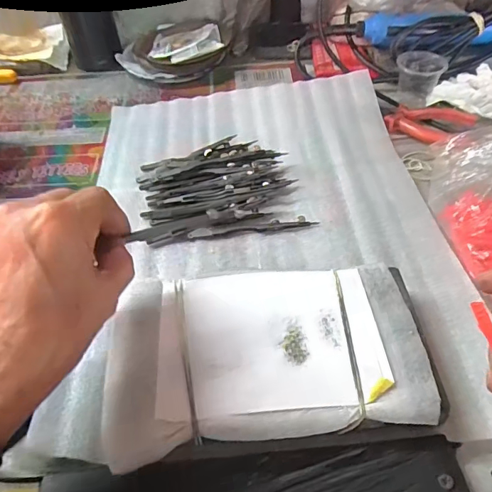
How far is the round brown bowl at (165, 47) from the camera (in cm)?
57.7
